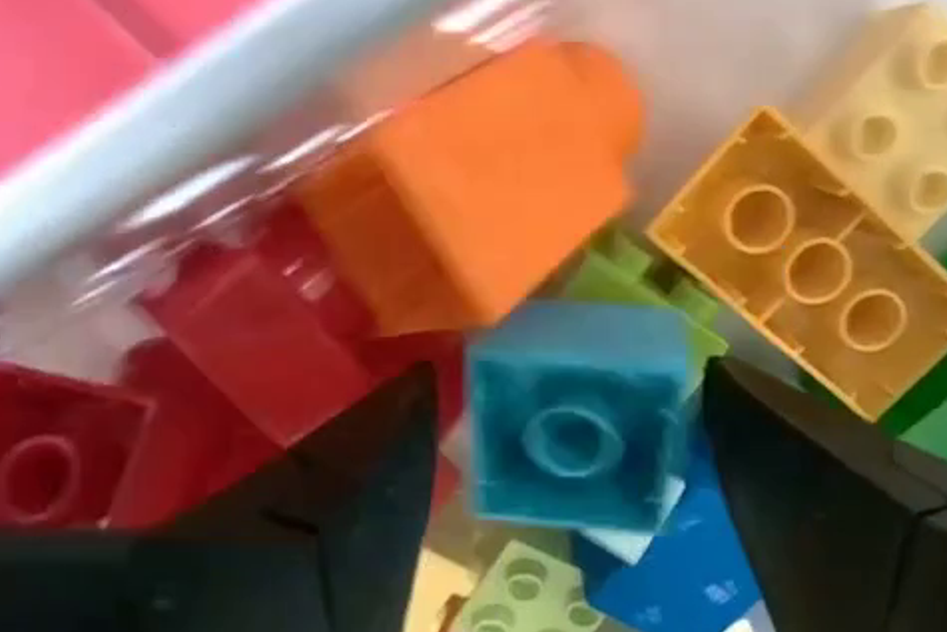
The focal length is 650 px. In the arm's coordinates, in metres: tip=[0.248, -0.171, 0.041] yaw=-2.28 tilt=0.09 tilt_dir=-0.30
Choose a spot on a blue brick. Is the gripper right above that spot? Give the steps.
Blue brick: at (577, 437)
Going straight down, the gripper lands at: (587, 397)
Error right in the image ≈ -0.002 m
Error up in the image ≈ -0.003 m
Image right, in the arm's axes = (cos(yaw), sin(yaw)) = (cos(-2.28), sin(-2.28)) = (-0.651, -0.759)
Image up, in the arm's axes = (-sin(yaw), cos(yaw)) = (0.759, -0.651)
Move = error right * image right + error up * image up = -0.002 * (-0.651, -0.759) + (-0.003) * (0.759, -0.651) = (-0.001, 0.003) m
Goal = tip + move = (0.248, -0.171) + (-0.001, 0.003) = (0.247, -0.168) m
Distance to move = sqrt((-0.001)^2 + 0.003^2) = 0.003 m
Lined up (within 0.02 m)? 0.003 < 0.02, so yes
